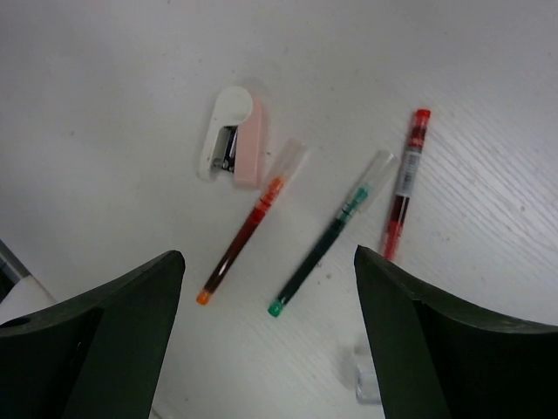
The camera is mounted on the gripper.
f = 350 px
Which is more close to camera, the surface at (391,366) or the red pen at (248,227)?
the surface at (391,366)
Taking 32 cm as the threshold, is the dark-green pen at (327,236) beyond it from the camera? (yes/no)
no
how far the surface at (391,366) from the red pen at (248,227)
approx. 16.2 cm
Distance between the dark-green pen at (327,236) and the surface at (399,47) please
approx. 13.6 cm
Tell me how far into the scene the surface at (399,47) sits, measured from the camera.
approx. 23.0 cm
Give me the range from the camera to the surface at (471,37).
approx. 22.2 cm
Please tell me the depth of the surface at (159,211) as seen from the camera.
approx. 26.6 cm
Work out how far the surface at (414,133) is from the camera's viewpoint.
approx. 22.6 cm
